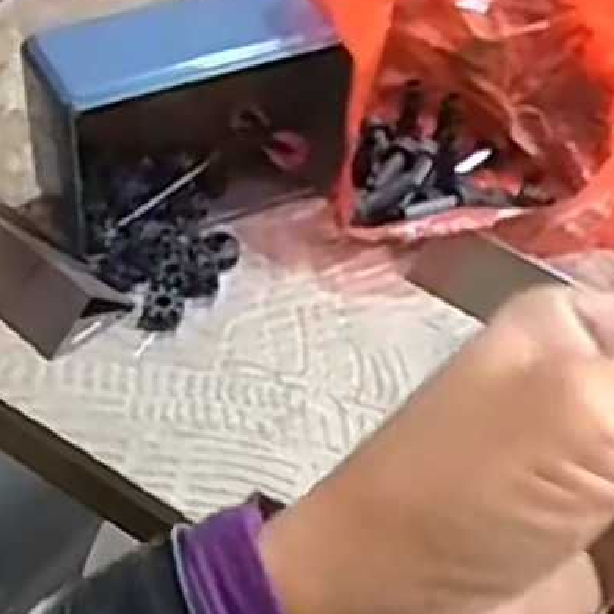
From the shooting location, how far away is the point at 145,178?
1.920 feet

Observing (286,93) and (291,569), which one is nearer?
(291,569)

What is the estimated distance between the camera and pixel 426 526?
21.5 centimetres

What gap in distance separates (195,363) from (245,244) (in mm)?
80

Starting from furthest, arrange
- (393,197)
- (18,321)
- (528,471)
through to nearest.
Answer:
(393,197) → (18,321) → (528,471)

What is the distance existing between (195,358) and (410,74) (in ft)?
0.696

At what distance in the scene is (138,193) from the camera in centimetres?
58.0

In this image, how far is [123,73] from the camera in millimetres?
522

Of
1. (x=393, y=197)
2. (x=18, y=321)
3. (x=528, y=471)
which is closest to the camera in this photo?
(x=528, y=471)

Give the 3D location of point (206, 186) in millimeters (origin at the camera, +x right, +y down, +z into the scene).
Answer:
(-52, -62, 599)

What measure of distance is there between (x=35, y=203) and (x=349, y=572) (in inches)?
16.52

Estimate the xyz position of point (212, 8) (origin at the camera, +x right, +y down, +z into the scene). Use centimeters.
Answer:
(-4.5, -14.2, 55.6)

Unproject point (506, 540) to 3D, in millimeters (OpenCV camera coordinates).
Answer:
(35, 42, 214)

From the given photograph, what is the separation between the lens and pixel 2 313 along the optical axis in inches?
21.18

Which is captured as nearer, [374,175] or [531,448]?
[531,448]

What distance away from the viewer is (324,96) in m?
0.634

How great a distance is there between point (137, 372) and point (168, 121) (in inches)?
6.00

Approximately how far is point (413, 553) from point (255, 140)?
1.405 feet

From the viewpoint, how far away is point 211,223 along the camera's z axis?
58.7 cm

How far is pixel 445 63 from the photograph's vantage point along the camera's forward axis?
0.624 m

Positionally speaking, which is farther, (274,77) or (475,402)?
(274,77)

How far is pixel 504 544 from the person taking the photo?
215 millimetres
